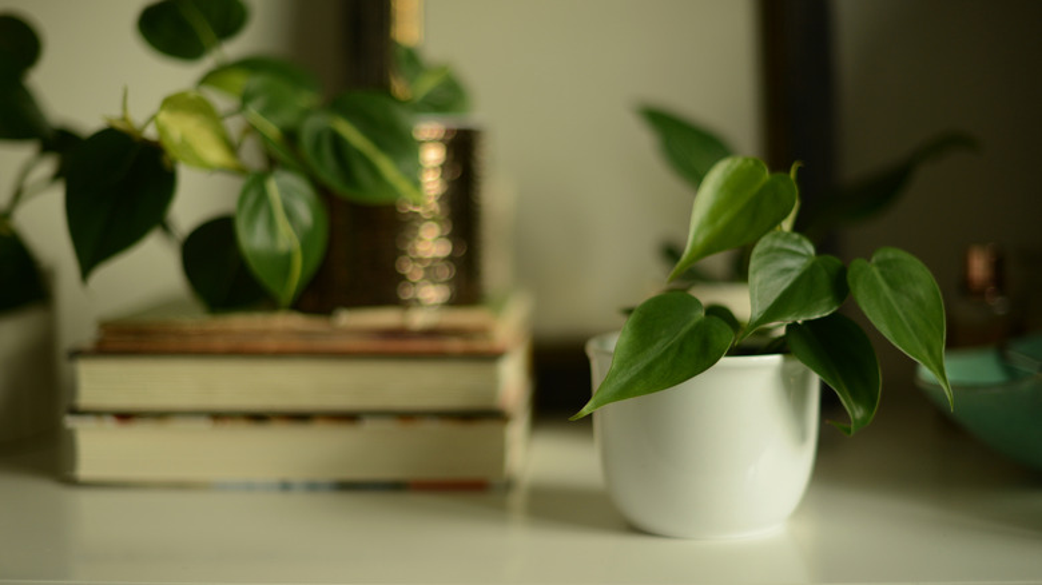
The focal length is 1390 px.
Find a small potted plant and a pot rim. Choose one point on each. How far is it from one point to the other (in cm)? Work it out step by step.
Small potted plant: at (755, 373), depth ≈ 63.9 cm
Pot rim: at (727, 361), depth ≈ 63.4 cm
Difference in the image plane ≈ 1.5 cm
Depth difference = 63.9 - 63.4 = 0.5 cm
Straight-line distance = √(difference in the image plane² + depth difference²) = √(1.5² + 0.5²) = 1.6 cm
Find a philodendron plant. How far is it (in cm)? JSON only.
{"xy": [779, 301], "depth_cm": 60.5}
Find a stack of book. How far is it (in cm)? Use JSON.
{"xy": [306, 400], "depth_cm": 74.1}
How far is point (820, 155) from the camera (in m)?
0.91
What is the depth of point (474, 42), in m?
0.95
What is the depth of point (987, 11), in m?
0.94
